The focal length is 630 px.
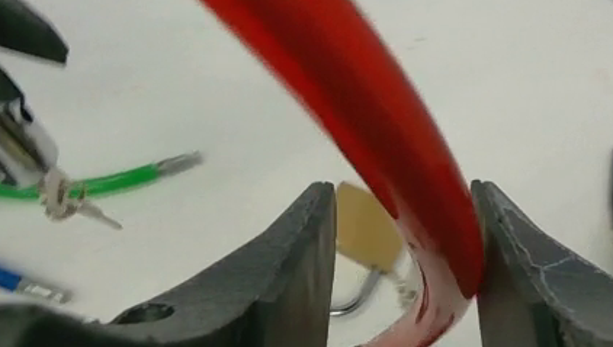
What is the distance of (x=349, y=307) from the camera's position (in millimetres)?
459

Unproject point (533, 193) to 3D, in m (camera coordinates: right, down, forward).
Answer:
(0.195, 0.018, 0.519)

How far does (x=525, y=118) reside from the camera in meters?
0.557

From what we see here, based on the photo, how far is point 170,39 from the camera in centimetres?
57.7

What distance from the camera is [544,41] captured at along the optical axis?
60.7 centimetres

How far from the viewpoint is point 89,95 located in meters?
0.544

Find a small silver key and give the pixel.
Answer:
(73, 201)

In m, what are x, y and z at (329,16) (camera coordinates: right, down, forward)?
(0.003, -0.018, 0.071)

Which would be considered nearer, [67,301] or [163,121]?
[67,301]

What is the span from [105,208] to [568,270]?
447mm

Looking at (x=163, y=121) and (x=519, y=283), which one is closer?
(x=519, y=283)

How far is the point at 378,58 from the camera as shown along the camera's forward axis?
3.02 inches

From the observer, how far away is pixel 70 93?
545 mm

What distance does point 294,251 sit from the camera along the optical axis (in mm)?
100

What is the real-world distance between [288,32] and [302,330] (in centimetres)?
4.9

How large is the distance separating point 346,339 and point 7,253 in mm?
241

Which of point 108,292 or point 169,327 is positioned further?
point 108,292

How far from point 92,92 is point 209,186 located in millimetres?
132
